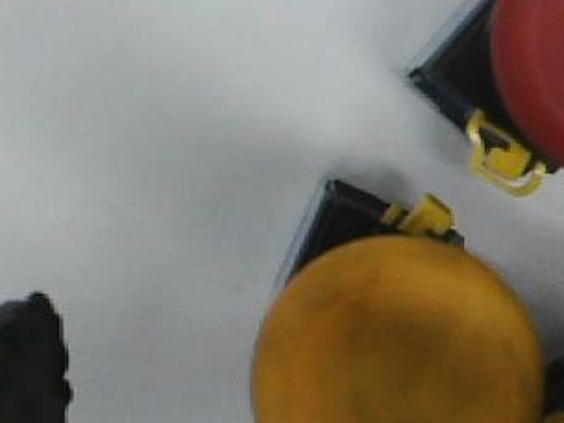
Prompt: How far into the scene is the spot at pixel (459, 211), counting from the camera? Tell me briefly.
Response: Looking through the camera, the spot at pixel (459, 211) is about 19.0 centimeters away.

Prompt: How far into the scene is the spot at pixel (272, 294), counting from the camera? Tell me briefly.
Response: Looking through the camera, the spot at pixel (272, 294) is about 19.1 centimeters away.

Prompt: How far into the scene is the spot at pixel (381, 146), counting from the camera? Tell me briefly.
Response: Looking through the camera, the spot at pixel (381, 146) is about 18.8 centimeters away.

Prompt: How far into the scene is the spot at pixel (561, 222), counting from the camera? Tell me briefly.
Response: Looking through the camera, the spot at pixel (561, 222) is about 19.0 centimeters away.

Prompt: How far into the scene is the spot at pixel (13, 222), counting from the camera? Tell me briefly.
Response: Looking through the camera, the spot at pixel (13, 222) is about 18.9 centimeters away.

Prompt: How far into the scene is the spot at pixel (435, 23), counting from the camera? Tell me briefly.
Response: Looking through the camera, the spot at pixel (435, 23) is about 18.5 centimeters away.

